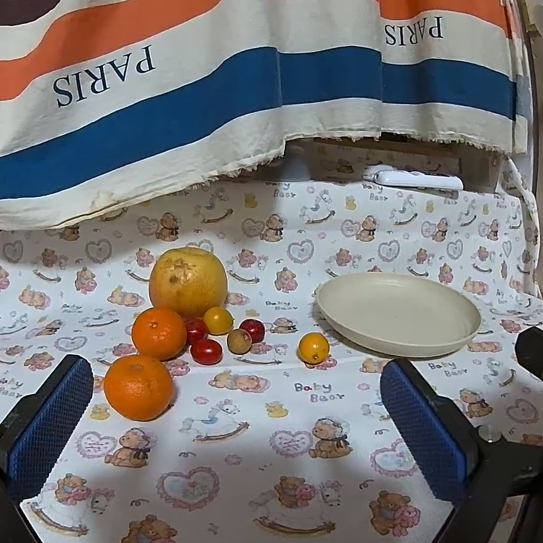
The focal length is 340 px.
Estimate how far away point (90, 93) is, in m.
0.332
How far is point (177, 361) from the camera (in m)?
0.297
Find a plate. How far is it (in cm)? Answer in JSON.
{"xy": [395, 315], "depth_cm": 36.4}
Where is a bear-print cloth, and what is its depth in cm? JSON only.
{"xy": [277, 484], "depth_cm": 16.8}
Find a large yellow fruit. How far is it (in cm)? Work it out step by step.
Position in the image: (187, 280)
Edge pixels: (149, 282), (227, 282)
Apparent span = 227 - 149 = 78 px
Physical span ≈ 8.4 cm
Depth = focal length · physical span / apparent span = 340 · 8.4 / 78 = 36.6 cm
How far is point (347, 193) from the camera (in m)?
0.424
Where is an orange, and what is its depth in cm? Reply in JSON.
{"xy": [138, 386], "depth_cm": 20.9}
